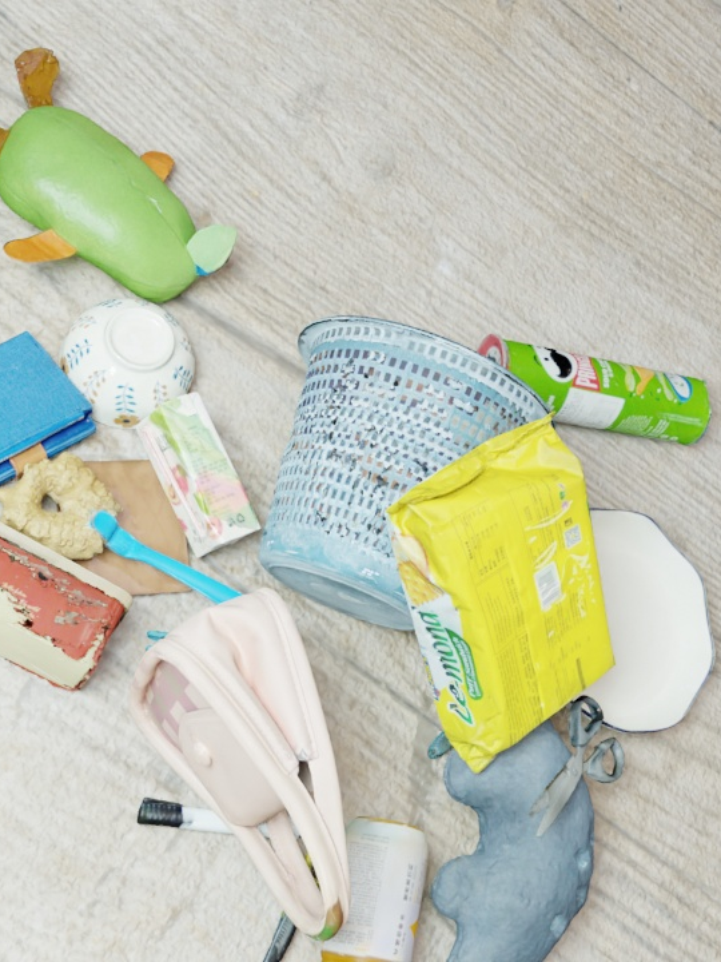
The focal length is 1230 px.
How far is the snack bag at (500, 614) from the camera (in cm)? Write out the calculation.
Edges: (470, 450), (546, 719)
True size across the line of sight ≈ 21.2 cm
Size in pixels = √((546 - 470)² + (719 - 450)²) = 280 px
Distance = focal length · true size / size in pixels = 1230 · 21.2 / 280 = 93.1 cm
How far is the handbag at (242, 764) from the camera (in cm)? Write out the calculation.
Edges: (200, 610), (322, 940)
True size across the line of sight ≈ 24.7 cm
Size in pixels = √((322 - 200)² + (940 - 610)²) = 352 px
Distance = focal length · true size / size in pixels = 1230 · 24.7 / 352 = 86.3 cm
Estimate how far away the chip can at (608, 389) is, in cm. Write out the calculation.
Edges: (478, 352), (709, 401)
True size across the line of sight ≈ 22.9 cm
Size in pixels = √((709 - 478)² + (401 - 352)²) = 236 px
Distance = focal length · true size / size in pixels = 1230 · 22.9 / 236 = 119.4 cm
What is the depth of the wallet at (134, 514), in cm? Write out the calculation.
Edges: (134, 459), (134, 596)
True size across the line of sight ≈ 11.0 cm
Size in pixels = 596 - 459 = 137 px
Distance = focal length · true size / size in pixels = 1230 · 11.0 / 137 = 98.8 cm
